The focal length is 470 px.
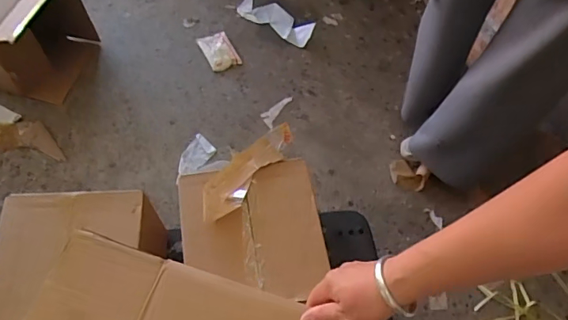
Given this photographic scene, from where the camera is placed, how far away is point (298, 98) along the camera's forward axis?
4.621 feet

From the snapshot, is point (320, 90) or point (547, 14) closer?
point (547, 14)

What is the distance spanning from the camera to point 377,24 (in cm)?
155.6

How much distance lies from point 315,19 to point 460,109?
70.3cm

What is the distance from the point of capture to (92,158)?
49.96 inches

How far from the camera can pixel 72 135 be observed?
1.33 metres

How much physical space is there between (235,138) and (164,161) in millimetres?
205

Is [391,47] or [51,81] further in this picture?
[391,47]

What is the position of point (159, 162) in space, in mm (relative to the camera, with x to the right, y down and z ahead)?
(-342, 8, 1290)

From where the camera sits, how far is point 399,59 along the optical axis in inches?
57.62

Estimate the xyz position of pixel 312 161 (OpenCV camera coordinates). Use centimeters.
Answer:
(8.1, 0.3, 131.8)

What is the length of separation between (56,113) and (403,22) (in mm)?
1110

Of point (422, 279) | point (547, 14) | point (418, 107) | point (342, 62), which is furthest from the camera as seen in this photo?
point (342, 62)

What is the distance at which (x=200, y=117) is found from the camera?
1364mm

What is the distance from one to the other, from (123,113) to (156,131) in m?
0.12

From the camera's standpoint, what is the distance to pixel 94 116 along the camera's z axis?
53.74 inches

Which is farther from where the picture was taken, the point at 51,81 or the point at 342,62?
the point at 342,62

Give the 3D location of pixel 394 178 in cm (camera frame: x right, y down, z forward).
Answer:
(30.6, 5.1, 130.2)

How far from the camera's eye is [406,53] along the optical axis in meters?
1.46

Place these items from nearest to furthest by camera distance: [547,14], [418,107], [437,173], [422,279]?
1. [422,279]
2. [547,14]
3. [437,173]
4. [418,107]

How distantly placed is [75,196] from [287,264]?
376mm

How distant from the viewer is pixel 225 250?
2.611 ft

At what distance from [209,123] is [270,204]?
59.5 cm
